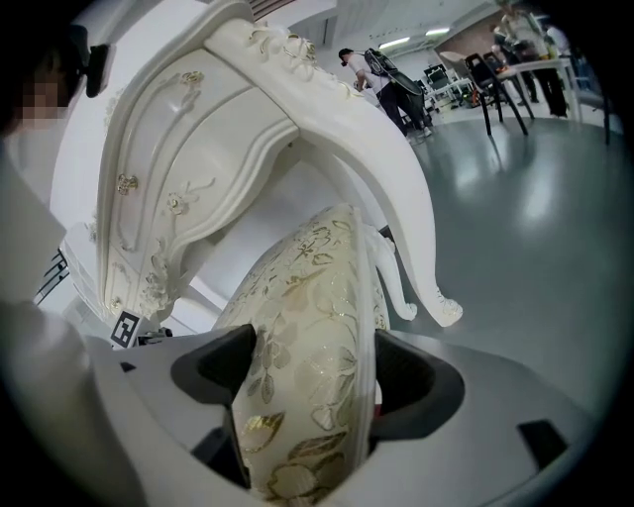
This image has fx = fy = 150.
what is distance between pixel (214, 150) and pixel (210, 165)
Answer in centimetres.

1.7cm.

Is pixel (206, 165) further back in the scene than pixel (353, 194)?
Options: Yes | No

No

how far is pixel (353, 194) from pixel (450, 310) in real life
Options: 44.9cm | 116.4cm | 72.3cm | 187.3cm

44.9cm

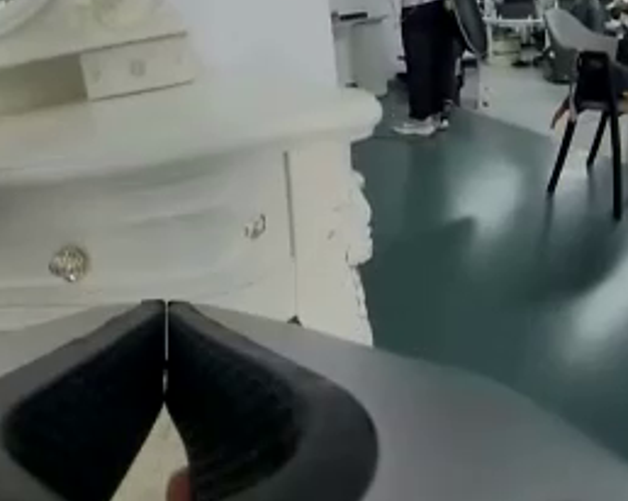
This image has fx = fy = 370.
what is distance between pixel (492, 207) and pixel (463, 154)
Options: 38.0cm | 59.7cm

59.7cm

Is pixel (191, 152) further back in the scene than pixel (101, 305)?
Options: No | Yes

No

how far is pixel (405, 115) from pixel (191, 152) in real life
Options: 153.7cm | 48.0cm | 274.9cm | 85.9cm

274.9cm

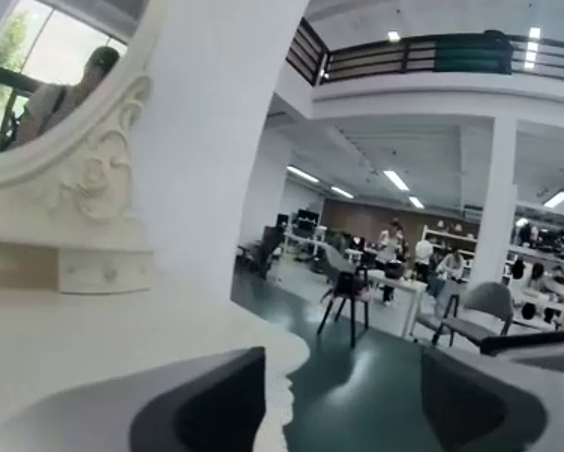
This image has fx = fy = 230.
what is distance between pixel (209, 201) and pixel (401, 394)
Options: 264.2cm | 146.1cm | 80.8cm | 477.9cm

146.1cm

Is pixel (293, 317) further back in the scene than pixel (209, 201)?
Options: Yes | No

Yes

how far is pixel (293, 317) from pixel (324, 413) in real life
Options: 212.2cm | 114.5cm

114.5cm

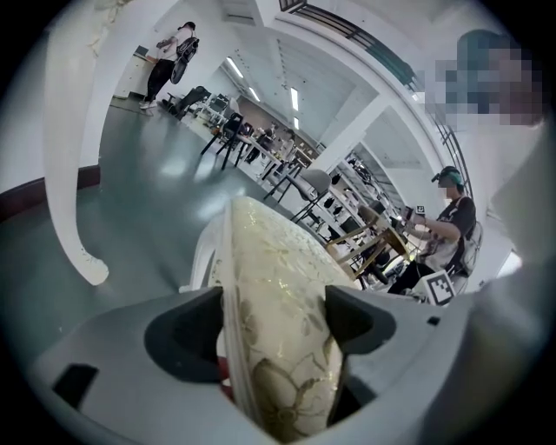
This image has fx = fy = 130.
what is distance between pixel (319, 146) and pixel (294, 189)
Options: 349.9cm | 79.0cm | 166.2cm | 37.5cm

349.9cm

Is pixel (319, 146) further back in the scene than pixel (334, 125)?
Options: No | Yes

Yes

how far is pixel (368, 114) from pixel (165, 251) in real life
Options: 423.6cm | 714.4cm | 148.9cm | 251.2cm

251.2cm

